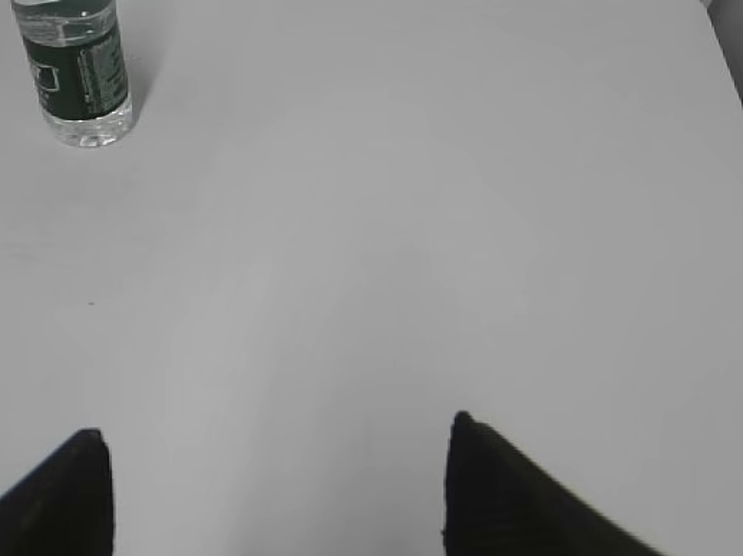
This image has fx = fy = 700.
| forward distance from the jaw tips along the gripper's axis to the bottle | 33.8 centimetres. |
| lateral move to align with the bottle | 11.2 centimetres left. |
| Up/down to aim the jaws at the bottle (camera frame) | Up. |
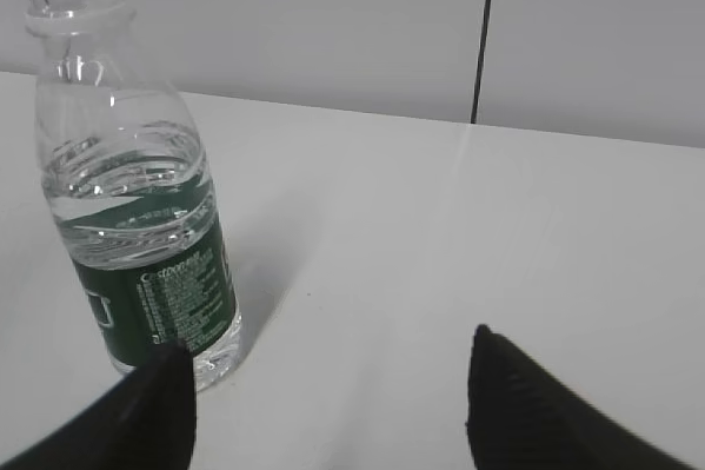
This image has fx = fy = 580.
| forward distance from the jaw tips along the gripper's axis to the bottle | 8.9 centimetres. |
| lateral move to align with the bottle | 6.4 centimetres left. |
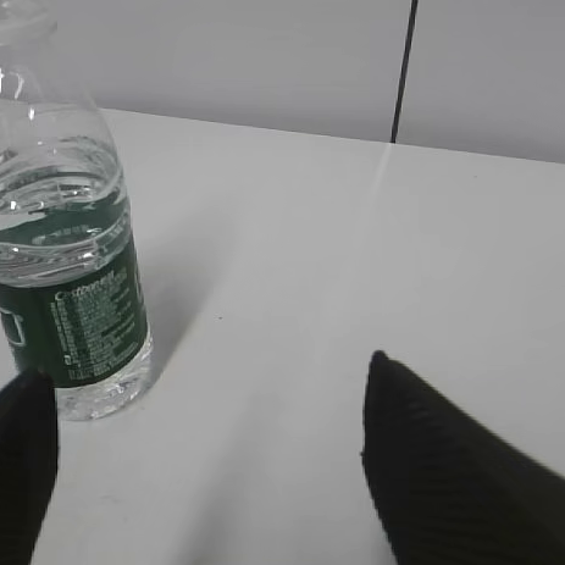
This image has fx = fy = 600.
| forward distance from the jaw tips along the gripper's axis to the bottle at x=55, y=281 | 8.9 centimetres. |
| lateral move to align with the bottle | 5.2 centimetres left. |
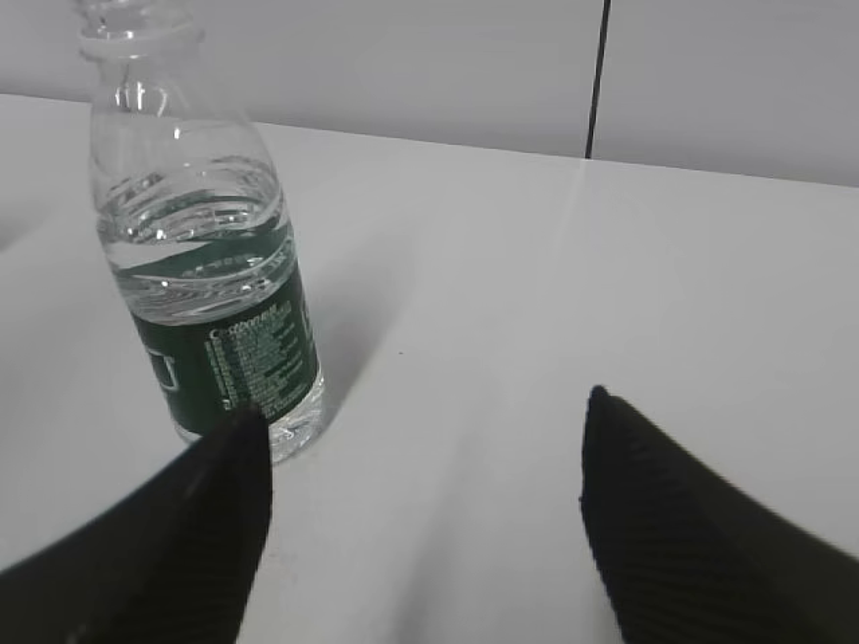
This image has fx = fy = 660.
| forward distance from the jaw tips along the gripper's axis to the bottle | 8.9 centimetres. |
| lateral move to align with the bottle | 6.3 centimetres left. |
